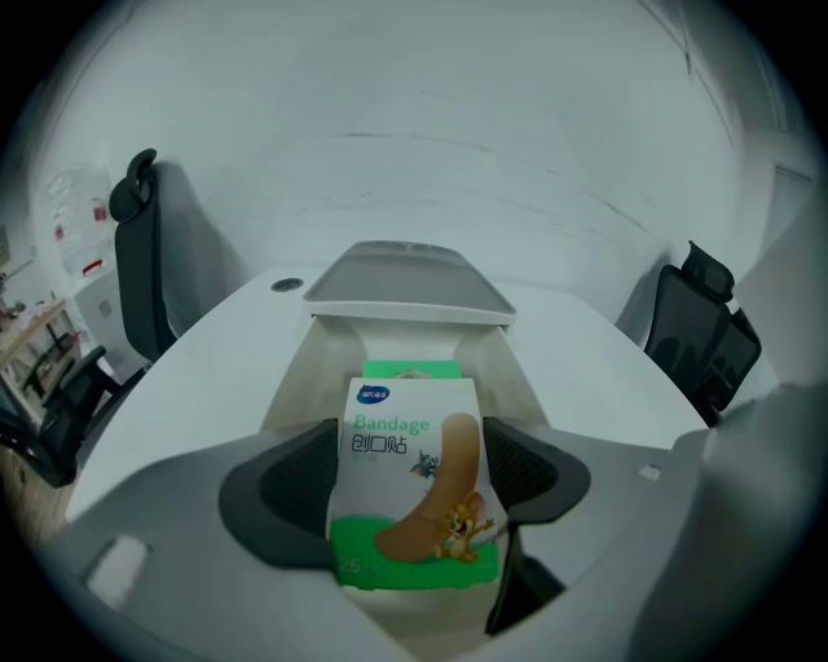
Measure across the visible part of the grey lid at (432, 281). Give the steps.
Physical size ≈ 19.8 cm
Edges: (322, 276), (493, 285)
Size in the image = √((493 - 322)² + (285 - 276)²) = 171 px
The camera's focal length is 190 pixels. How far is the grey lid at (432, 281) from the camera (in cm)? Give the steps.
Depth = focal length × physical size / size in the image = 190 × 19.8 / 171 = 22.0 cm
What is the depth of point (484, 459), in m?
0.08
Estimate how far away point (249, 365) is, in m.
0.20
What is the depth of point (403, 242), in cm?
36.0
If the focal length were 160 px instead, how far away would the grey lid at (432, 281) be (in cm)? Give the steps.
Depth = focal length × physical size / size in the image = 160 × 19.8 / 171 = 18.5 cm
